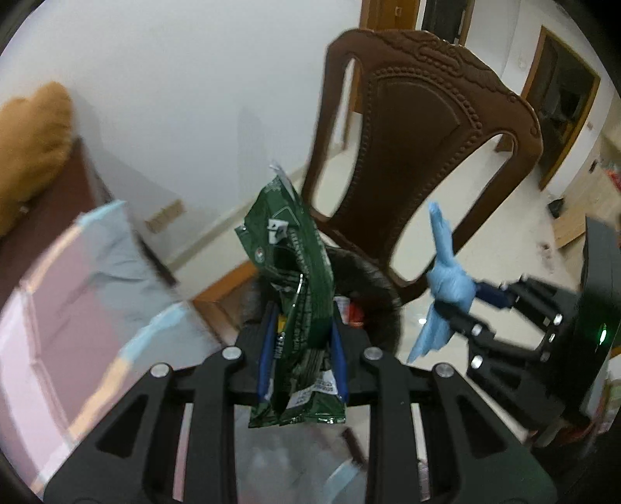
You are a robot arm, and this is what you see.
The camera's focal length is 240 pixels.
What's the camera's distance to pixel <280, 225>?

9.7 centimeters.

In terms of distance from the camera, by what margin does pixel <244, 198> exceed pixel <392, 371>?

116.0 centimeters.

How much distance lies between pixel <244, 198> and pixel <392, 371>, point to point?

124.6 centimeters.

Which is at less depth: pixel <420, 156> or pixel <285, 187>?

Pixel <285, 187>.

